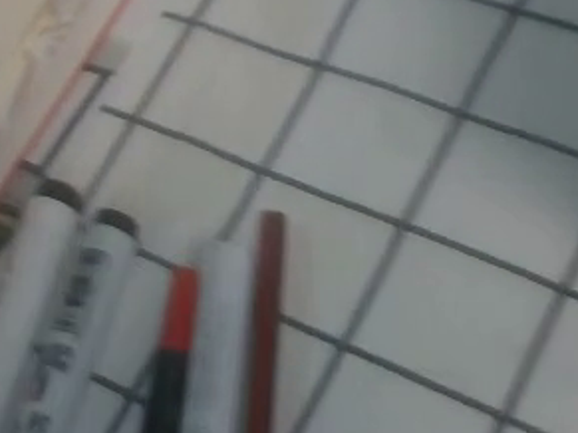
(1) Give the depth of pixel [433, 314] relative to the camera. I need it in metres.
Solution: 0.332 metres
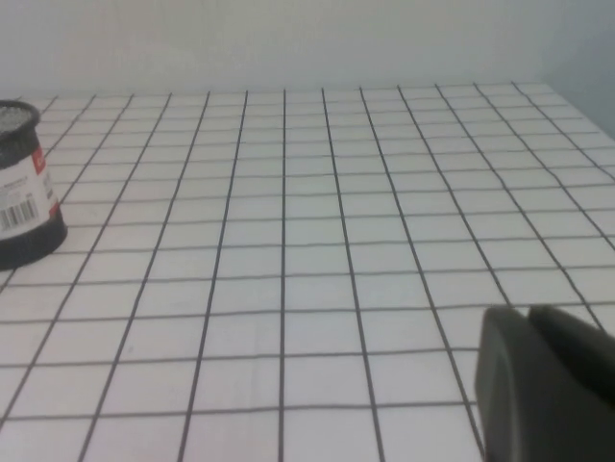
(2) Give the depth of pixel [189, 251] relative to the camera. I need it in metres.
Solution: 0.431 metres
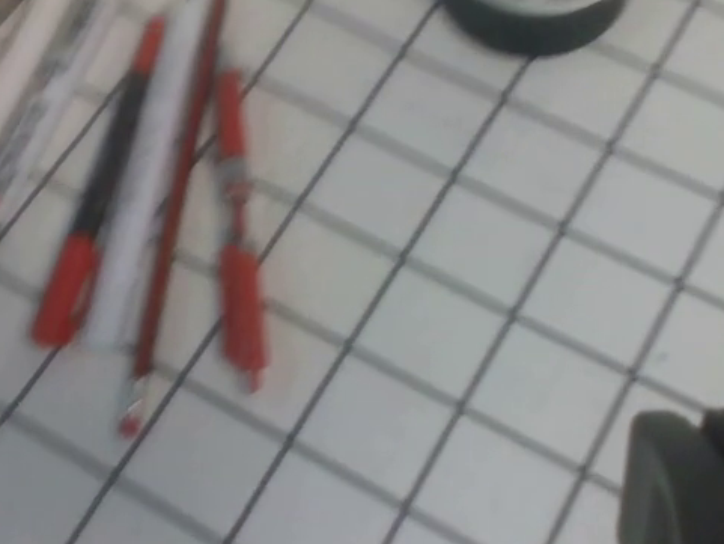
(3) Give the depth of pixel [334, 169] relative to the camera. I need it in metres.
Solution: 0.367 metres
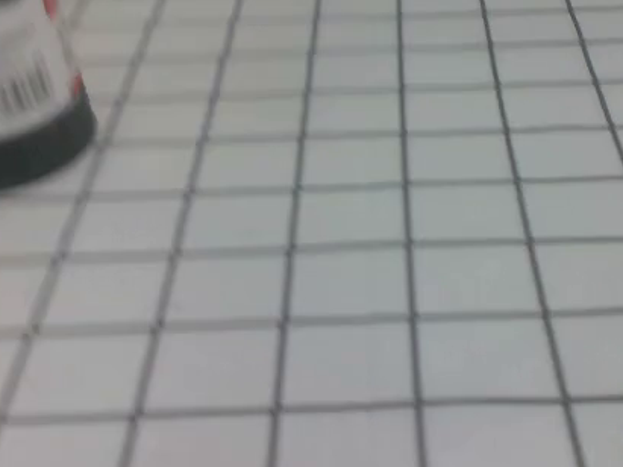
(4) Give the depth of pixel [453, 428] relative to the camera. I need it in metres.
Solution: 0.295 metres
